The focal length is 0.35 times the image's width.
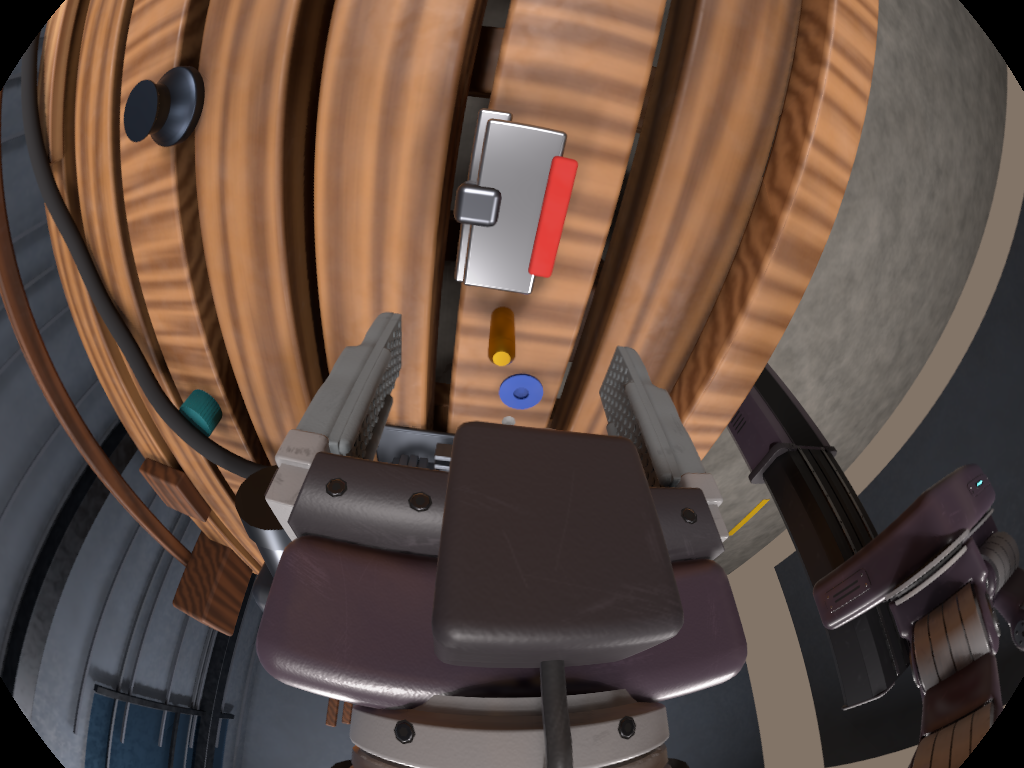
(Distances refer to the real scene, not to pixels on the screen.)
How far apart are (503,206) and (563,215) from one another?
0.05 meters

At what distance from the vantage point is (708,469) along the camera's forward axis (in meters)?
2.04

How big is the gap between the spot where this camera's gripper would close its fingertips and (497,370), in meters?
0.27

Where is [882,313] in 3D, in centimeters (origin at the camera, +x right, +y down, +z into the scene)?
(223.1, -42.4, 126.9)

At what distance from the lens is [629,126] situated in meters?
0.26

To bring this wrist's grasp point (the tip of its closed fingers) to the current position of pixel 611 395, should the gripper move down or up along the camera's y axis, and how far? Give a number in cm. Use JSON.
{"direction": "down", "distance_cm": 1.8}

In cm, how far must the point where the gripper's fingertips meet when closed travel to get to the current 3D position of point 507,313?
21.8

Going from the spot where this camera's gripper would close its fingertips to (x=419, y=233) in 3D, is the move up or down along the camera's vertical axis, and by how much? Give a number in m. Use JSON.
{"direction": "up", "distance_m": 0.137}

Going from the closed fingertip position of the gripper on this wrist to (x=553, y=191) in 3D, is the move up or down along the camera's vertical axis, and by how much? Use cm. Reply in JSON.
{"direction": "up", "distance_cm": 13.0}

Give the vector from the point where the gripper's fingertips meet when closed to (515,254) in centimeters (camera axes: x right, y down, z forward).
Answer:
(0.5, -9.1, 11.4)

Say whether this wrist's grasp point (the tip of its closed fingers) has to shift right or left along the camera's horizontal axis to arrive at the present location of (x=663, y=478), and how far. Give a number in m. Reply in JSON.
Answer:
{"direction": "right", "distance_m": 0.048}

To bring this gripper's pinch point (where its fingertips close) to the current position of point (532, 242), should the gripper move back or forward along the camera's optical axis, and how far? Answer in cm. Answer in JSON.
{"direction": "forward", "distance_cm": 10.8}

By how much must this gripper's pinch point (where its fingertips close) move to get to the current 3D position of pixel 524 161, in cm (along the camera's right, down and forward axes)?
(1.1, -15.0, 6.7)

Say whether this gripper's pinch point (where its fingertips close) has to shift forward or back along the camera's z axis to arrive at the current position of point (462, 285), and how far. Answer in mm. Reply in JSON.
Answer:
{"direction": "forward", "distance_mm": 207}

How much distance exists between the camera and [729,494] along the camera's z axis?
2.26 metres

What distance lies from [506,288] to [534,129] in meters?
0.13

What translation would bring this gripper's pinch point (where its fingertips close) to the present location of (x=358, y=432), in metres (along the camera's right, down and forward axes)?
(-0.042, 0.027, -0.064)

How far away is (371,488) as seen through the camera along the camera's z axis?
0.07 meters

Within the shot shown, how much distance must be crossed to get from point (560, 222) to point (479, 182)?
69 millimetres

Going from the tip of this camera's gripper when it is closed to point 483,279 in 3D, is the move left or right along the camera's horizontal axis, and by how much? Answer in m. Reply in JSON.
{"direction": "left", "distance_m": 0.022}
